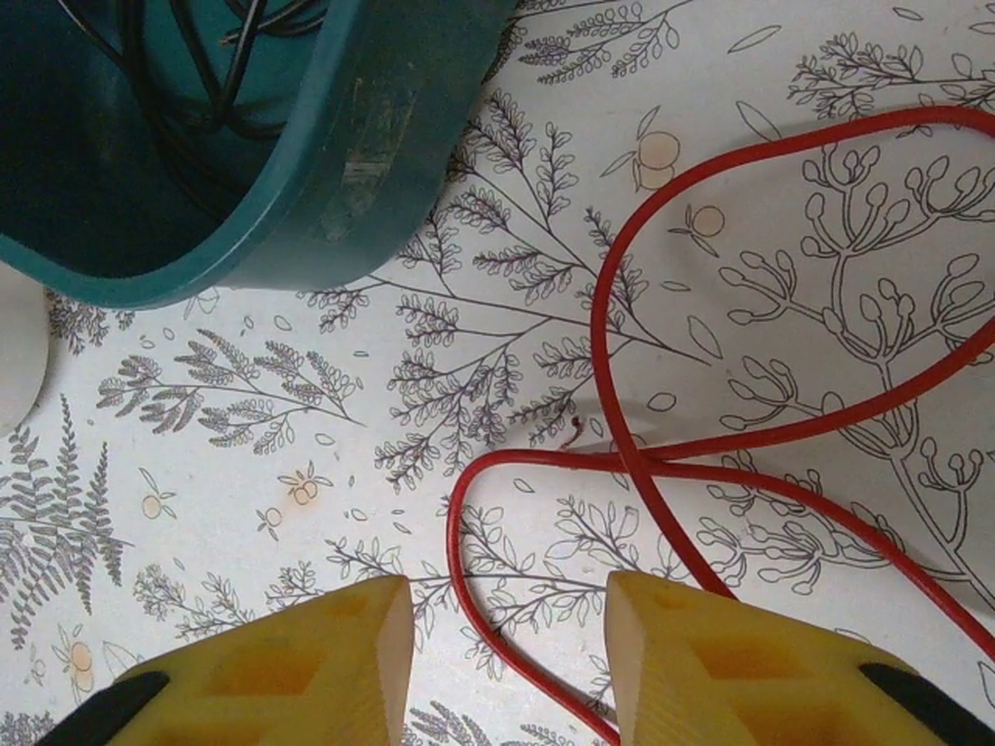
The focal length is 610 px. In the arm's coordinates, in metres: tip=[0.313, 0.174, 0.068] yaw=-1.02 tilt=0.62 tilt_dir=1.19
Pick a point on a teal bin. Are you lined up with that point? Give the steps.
Teal bin: at (375, 97)
Where the gripper would land if lowered vertically: (597, 531)
Gap right in the image: about -0.025 m
Gap up in the image: about 0.086 m
Image right, in the arm's axes = (cos(yaw), sin(yaw)) = (cos(-1.02), sin(-1.02)) = (0.523, -0.852)
Image up, in the arm's axes = (-sin(yaw), cos(yaw)) = (0.852, 0.523)
Move = gap right * image right + gap up * image up = -0.025 * (0.523, -0.852) + 0.086 * (0.852, 0.523) = (0.060, 0.066) m
New position = tip + move = (0.313, 0.174) + (0.060, 0.066) = (0.373, 0.240) m
Length of the move = sqrt(0.060^2 + 0.066^2) = 0.089 m
Lined up (within 0.02 m)? 0.089 >= 0.02, so no
